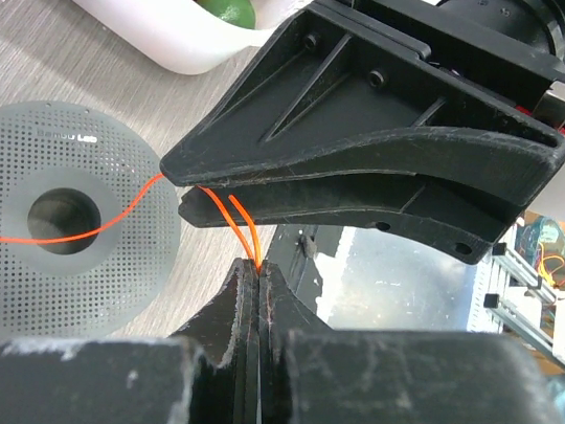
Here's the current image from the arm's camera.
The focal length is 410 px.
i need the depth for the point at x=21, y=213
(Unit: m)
The point at x=21, y=213 appears at a camera distance of 0.306 meters.
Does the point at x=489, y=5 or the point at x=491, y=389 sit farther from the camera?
When the point at x=489, y=5 and the point at x=491, y=389 are compared by camera distance, the farther is the point at x=489, y=5.
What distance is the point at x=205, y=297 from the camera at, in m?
Seen from the camera, the point at x=205, y=297 lies at a depth of 0.464 meters.
